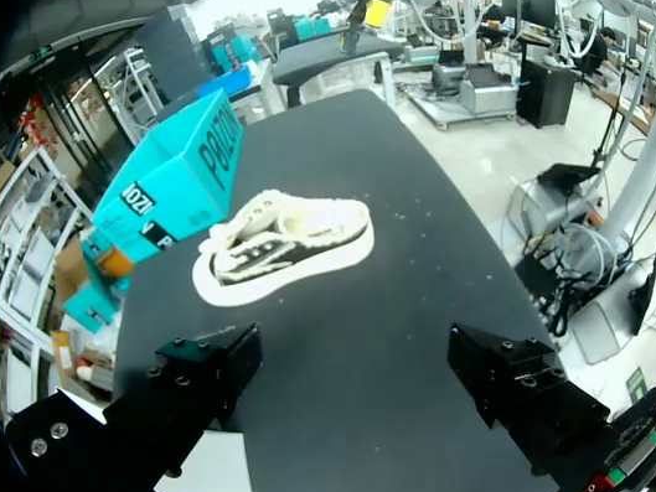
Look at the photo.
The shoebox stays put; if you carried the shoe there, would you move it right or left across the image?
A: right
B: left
B: left

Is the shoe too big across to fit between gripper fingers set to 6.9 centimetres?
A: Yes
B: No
A: Yes

